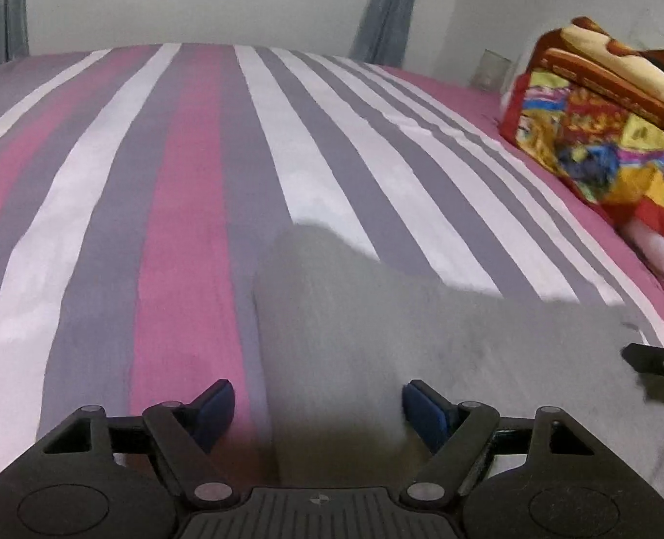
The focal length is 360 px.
(1) Range to the surface at <159, 220>, in millimetres?
Solution: 217 mm
(2) Looking at this photo, what's the depth of the surface at <25, 240>, in millimetres?
Solution: 174 mm
(3) Say the depth of the surface at <449, 251>. Give it in millimetres.
Solution: 279 mm
